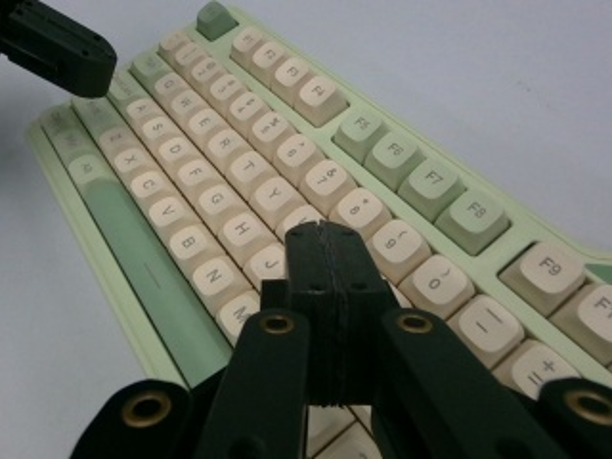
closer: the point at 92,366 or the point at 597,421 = point at 597,421
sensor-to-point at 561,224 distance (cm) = 17.7
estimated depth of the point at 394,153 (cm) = 15.8
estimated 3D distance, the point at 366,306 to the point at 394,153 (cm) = 9.5
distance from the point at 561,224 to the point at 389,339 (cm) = 14.6
